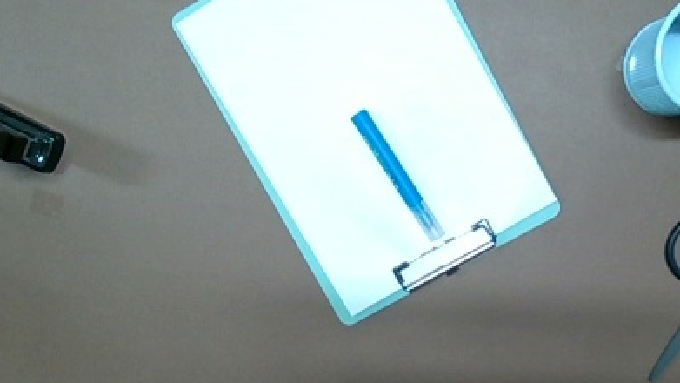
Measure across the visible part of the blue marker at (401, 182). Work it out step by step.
Physical span ≈ 12.5 cm
Edges: (358, 114), (437, 237)
Span in the image = √((437 − 358)² + (237 − 114)²) = 146 px
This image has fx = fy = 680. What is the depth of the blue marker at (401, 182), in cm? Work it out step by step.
Depth = focal length × physical span / span in the image = 680 × 12.5 / 146 = 58.2 cm
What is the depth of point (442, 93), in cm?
58.0
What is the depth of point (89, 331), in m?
0.624
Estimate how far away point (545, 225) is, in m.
0.595
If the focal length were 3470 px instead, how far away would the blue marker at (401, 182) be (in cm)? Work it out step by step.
Depth = focal length × physical span / span in the image = 3470 × 12.5 / 146 = 297.1 cm
